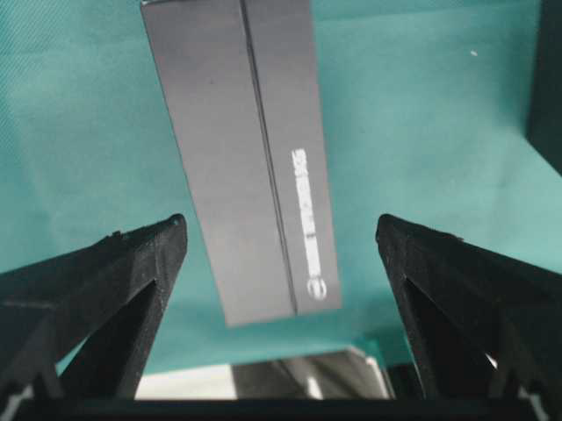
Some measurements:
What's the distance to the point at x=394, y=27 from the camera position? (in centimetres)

27.9 centimetres

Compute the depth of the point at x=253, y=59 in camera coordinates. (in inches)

7.1 inches

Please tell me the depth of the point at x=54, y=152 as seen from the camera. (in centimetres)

29.1 centimetres

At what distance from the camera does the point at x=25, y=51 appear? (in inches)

10.3 inches

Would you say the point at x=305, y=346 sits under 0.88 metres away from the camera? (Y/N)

Y

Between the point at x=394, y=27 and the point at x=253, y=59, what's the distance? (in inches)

5.0 inches

